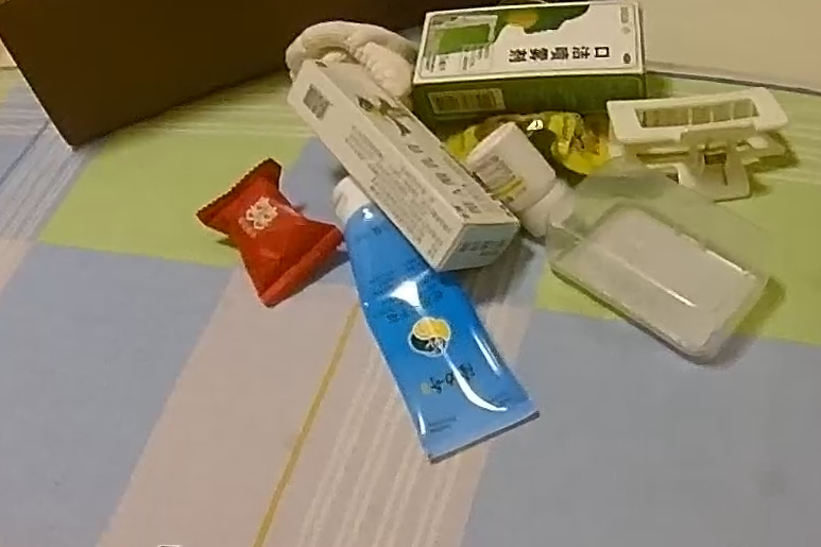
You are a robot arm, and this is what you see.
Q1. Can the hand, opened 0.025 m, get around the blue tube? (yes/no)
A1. No

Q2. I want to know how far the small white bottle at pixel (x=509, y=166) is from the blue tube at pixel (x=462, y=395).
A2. Looks like 0.101 m.

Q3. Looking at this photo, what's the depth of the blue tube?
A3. Looks like 0.317 m.

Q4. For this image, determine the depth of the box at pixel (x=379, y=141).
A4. I'd say 0.337 m.

